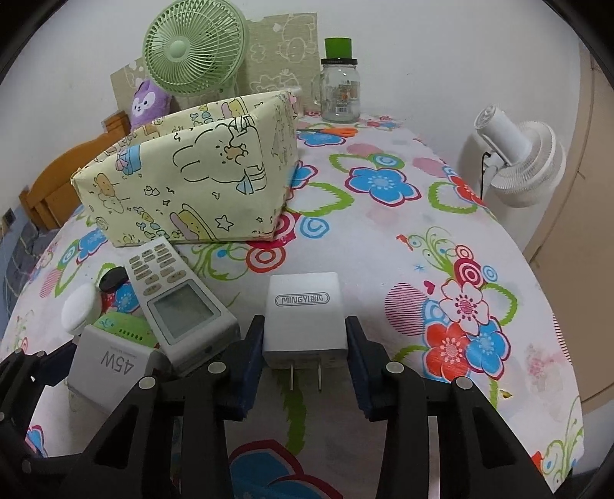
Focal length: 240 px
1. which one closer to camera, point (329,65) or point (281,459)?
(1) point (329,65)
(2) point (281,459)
2
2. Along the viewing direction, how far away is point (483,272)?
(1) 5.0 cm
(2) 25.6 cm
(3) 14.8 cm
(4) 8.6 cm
3
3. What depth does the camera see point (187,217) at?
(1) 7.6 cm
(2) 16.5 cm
2
